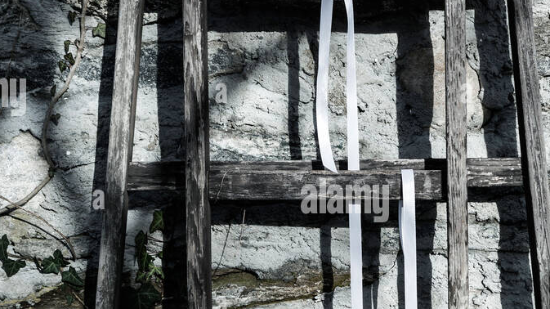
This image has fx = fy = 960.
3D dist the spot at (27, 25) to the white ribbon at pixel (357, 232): 0.67 m
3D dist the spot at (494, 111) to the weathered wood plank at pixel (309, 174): 0.36 m
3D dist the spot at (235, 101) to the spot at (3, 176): 0.42 m
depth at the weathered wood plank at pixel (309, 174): 1.51 m
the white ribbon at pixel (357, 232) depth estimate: 1.52 m
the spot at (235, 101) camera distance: 1.64 m
